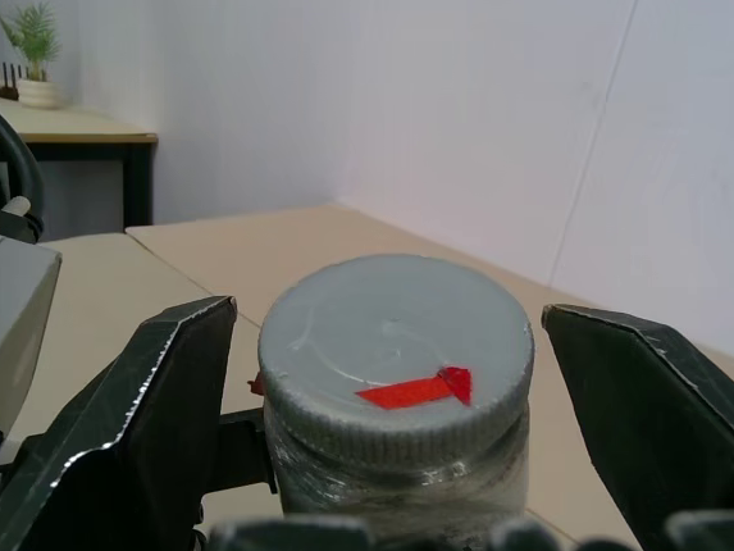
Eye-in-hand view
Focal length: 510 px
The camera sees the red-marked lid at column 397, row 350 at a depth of 7.4 cm.
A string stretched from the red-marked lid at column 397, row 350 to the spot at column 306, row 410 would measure 1.6 cm.
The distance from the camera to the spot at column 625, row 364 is 7.6 cm.
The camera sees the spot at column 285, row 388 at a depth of 7.1 cm.
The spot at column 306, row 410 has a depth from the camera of 6.7 cm.
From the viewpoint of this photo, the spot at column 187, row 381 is 7.2 cm away.
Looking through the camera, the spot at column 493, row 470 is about 7.5 cm away.
